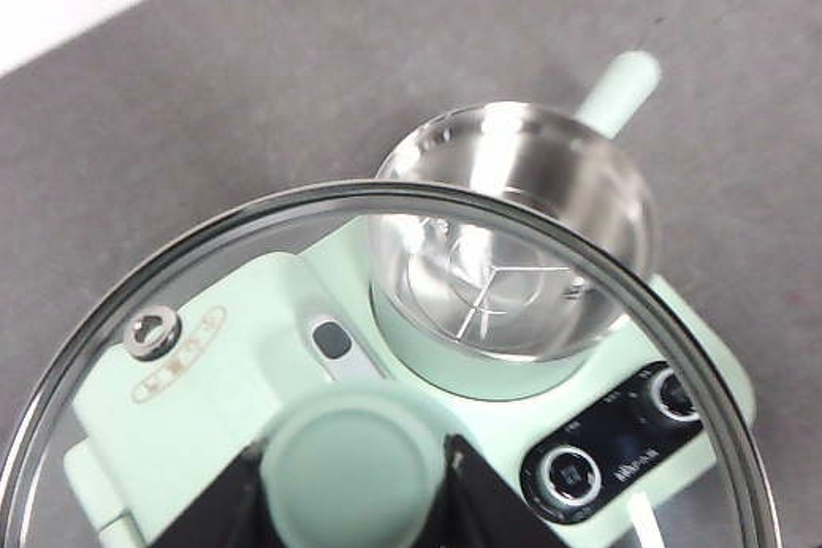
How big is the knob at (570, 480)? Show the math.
Real size ≈ 3.4 cm
Endpoints: (570, 445), (570, 509)
Size in the image = 509 − 445 = 64 px
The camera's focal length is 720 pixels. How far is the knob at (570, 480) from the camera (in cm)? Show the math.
Distance = focal length × real size ÷ size in the image = 720 × 3.4 ÷ 64 = 38.2 cm
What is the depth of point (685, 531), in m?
0.456
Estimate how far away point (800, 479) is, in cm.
46.7
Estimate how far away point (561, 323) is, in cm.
39.2
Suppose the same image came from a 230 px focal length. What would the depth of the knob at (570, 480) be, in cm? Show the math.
Distance = focal length × real size ÷ size in the image = 230 × 3.4 ÷ 64 = 12.2 cm
